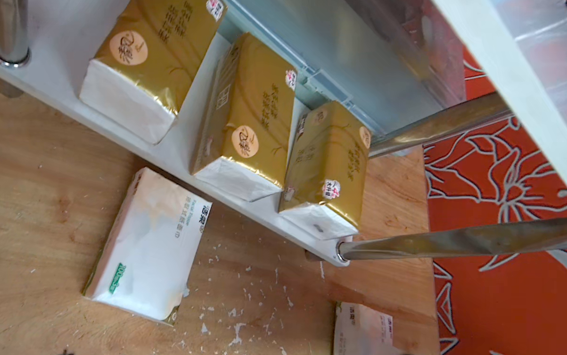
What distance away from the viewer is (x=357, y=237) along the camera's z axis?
0.642m

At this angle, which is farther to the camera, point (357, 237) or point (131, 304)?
point (357, 237)

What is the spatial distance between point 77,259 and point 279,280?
0.285 meters

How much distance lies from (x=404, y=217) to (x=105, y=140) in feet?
2.163

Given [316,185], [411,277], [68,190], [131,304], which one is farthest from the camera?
[411,277]

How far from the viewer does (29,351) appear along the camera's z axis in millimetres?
253

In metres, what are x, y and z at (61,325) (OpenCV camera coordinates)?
(-0.218, 0.137, 0.275)

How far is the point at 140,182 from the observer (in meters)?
0.317

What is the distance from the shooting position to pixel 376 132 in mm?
549

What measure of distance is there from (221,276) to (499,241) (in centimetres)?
30.6

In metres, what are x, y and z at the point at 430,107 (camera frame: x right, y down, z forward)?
(0.212, -0.095, 0.519)

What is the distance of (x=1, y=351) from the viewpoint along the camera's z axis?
0.239 m

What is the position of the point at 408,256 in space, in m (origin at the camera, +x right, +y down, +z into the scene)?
(0.151, 0.093, 0.422)

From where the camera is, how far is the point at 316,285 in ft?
1.751

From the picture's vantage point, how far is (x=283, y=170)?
347 millimetres

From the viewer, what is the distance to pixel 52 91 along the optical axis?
0.263 metres

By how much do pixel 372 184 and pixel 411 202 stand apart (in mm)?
156

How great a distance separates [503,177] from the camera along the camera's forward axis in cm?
85.7

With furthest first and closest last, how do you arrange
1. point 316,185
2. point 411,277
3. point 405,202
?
point 405,202, point 411,277, point 316,185

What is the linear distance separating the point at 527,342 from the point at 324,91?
0.658 meters

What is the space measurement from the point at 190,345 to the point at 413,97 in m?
0.438

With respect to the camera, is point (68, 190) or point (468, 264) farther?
point (468, 264)

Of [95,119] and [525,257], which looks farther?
[525,257]
